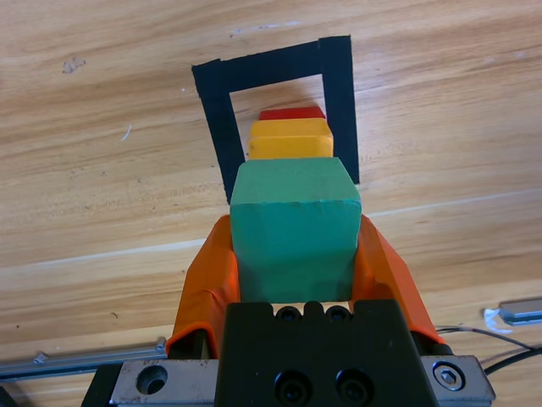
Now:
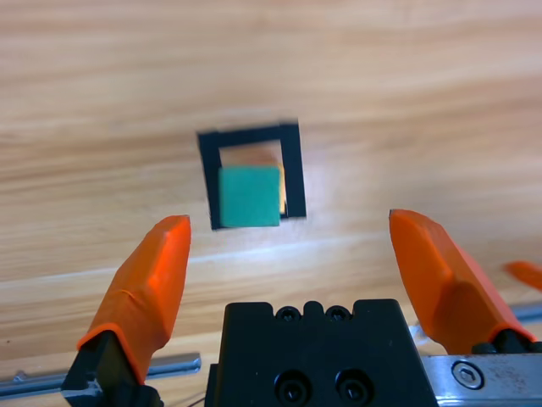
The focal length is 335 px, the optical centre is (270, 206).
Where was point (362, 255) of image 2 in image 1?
[434, 229]
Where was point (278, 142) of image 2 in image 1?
[317, 74]
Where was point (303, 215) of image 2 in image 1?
[354, 181]
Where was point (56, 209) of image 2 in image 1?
[24, 186]
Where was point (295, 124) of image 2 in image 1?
[346, 38]
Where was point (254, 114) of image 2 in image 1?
[279, 30]
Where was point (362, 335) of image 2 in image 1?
on the gripper
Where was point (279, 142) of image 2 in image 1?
[320, 75]
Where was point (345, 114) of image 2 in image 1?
[430, 20]
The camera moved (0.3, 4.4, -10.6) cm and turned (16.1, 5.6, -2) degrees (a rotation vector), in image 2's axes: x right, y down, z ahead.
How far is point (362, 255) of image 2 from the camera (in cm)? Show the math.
In image 1: (434, 229)
Lens distortion: small
With the camera's turn undone = (434, 229) rotated by (-16.1, -5.6, 2) degrees = (401, 330)
Disparity in y = 330 − 255 = 75 px
Pixels from centre = 330 − 206 = 124 px
Depth = (focal length × move down − pixels from centre × move ahead) / disparity = (335 × 4.4 − 124 × (-10.6)) / 75 = (1474 − (-1314.4)) / 75 = 2788.4 / 75 = 37.2 cm
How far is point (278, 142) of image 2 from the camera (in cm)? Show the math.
In image 1: (317, 74)
Lens distortion: small
With the camera's turn undone = (317, 74) rotated by (-16.1, -5.6, 2) degrees = (284, 176)
Disparity in y = 176 − 142 = 34 px
Pixels from centre = 176 − 206 = -30 px
Depth = (focal length × move down − pixels from centre × move ahead) / disparity = (335 × 4.4 − (-30) × (-10.6)) / 34 = (1474 − 318) / 34 = 1156 / 34 = 34.0 cm
